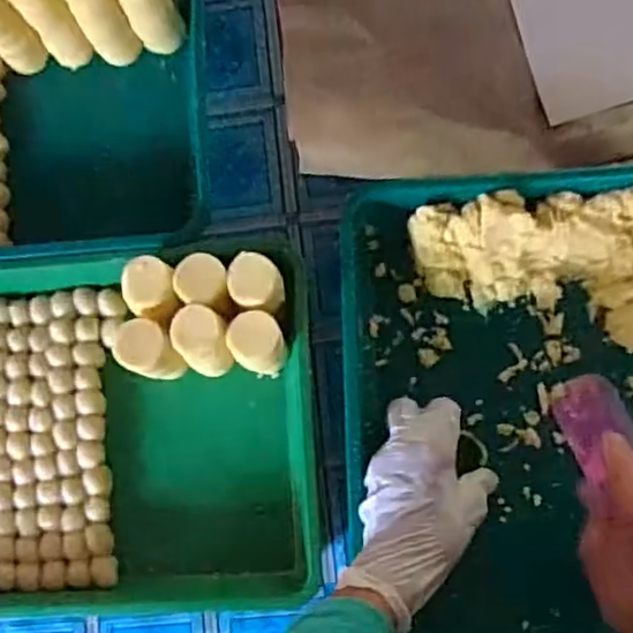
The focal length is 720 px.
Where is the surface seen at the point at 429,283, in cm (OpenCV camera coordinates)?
(8.6, -2.3, 56.3)

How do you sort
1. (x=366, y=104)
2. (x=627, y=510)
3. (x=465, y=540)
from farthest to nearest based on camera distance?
(x=366, y=104), (x=465, y=540), (x=627, y=510)

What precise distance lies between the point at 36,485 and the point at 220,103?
1.085 ft

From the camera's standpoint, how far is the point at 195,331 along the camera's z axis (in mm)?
511

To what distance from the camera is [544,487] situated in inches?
20.70

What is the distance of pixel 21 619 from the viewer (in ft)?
1.72

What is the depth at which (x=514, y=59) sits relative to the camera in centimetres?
60.6

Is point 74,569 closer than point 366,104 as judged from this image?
Yes

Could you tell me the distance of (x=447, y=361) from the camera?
0.56 m

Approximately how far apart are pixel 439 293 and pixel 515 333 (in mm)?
65

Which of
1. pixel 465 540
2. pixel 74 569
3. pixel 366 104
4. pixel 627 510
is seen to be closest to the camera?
pixel 627 510

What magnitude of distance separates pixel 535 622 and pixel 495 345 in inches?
8.15

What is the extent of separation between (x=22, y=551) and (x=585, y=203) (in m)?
0.50

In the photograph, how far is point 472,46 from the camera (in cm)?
60.5

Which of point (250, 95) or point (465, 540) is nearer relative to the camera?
point (465, 540)

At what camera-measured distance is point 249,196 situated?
58.0 cm

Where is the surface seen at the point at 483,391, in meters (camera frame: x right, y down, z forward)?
(0.126, 0.059, 0.546)

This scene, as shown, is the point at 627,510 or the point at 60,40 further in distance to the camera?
the point at 60,40

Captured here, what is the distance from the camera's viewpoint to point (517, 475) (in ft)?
1.74

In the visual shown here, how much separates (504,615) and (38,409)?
1.274ft

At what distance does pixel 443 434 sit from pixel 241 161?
10.47 inches

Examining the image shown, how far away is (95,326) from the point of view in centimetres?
56.6

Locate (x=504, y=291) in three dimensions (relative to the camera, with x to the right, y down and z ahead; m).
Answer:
(0.142, -0.017, 0.560)
